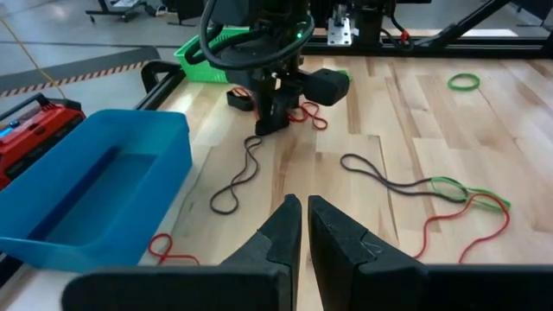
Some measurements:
The arm's lateral step to align the jaws with the smooth blue basket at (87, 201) is 23 cm to the left.
Counting only the direction the gripper points, the smooth blue basket is ahead of the jaw tips by 19 cm.
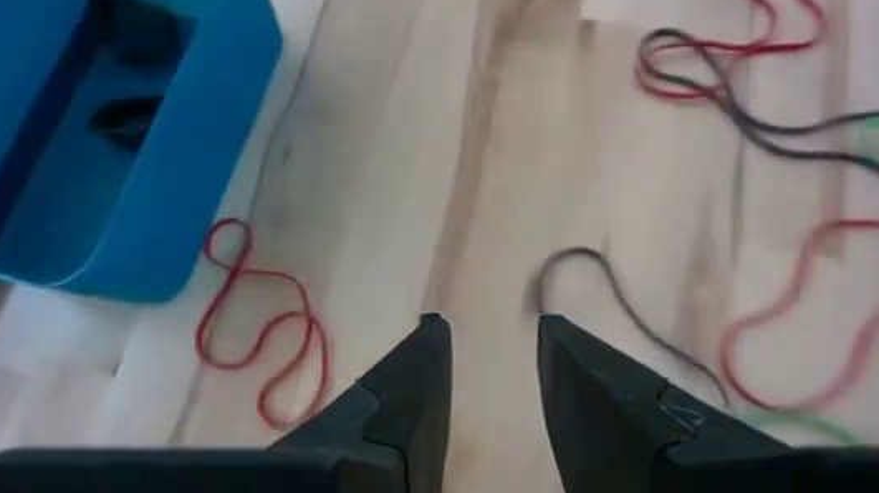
The arm's lateral step to align the jaws with the smooth blue basket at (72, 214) is 20 cm to the left.
Counting only the direction the gripper points, the smooth blue basket is ahead of the jaw tips by 17 cm.
